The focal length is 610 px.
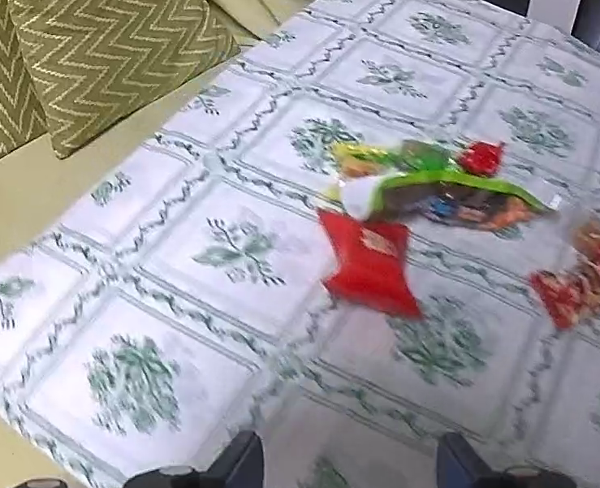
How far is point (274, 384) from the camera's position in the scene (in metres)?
0.26

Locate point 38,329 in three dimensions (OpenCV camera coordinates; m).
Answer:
(-0.130, 0.039, 0.278)

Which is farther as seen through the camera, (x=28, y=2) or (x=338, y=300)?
(x=28, y=2)

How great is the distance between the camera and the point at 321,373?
0.26 meters

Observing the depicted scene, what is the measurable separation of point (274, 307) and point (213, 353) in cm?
3.7

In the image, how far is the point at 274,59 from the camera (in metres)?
0.42

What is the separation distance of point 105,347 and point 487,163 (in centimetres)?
22.3

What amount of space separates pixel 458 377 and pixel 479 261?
0.229ft

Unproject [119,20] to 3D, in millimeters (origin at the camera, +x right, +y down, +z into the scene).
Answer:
(-278, -343, 858)

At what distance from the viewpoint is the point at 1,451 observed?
0.60 metres

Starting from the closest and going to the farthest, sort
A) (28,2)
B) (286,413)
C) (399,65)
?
1. (286,413)
2. (399,65)
3. (28,2)

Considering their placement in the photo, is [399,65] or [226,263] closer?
[226,263]

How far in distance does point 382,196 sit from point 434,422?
10.5 centimetres

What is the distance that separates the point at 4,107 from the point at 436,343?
0.82 meters

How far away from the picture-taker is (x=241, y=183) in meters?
0.34

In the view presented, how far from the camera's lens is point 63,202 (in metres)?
0.82

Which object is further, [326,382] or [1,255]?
[1,255]

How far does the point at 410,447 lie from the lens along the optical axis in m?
0.24

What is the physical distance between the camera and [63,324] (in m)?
0.28

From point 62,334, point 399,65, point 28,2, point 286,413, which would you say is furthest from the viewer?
point 28,2

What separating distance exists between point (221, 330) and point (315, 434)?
0.221 ft

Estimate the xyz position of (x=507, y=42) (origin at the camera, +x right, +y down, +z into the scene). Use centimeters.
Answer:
(16.2, -16.5, 45.0)

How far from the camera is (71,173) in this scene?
849 millimetres
